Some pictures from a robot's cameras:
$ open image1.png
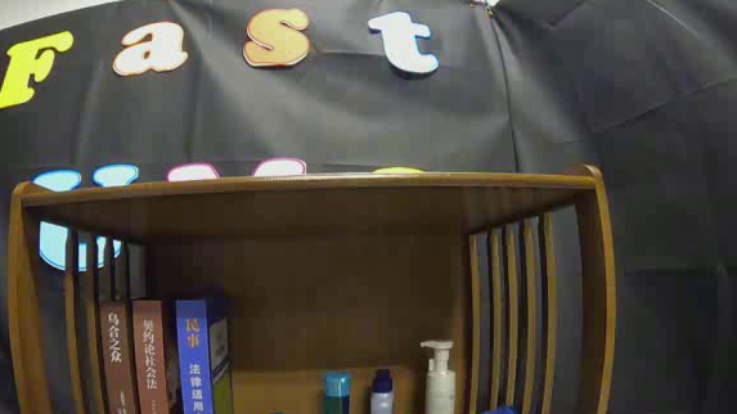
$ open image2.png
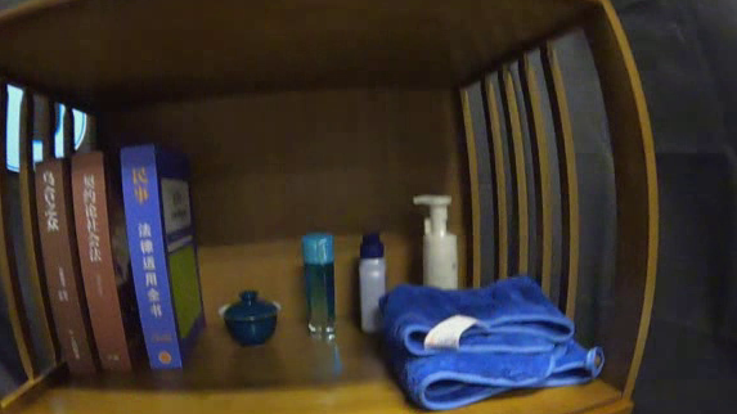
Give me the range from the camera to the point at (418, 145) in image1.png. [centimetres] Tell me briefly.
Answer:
108.6cm, roughly.
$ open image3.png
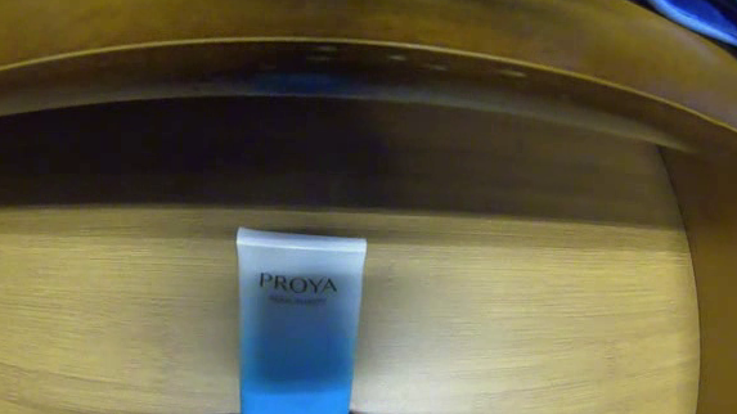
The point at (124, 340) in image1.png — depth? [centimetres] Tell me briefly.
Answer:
40.1cm from the camera.
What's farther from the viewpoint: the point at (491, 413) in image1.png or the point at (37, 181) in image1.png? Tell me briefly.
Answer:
Farther: the point at (37, 181) in image1.png
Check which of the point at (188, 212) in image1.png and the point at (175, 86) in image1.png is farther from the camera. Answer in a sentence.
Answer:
The point at (175, 86) in image1.png is further away.
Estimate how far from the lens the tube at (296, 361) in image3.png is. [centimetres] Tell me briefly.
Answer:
11.8cm.
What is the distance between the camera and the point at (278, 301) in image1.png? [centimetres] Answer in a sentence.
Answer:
I'd estimate 63.1cm.
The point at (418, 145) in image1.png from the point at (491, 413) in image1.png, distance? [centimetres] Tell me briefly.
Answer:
Somewhere around 78.1cm.
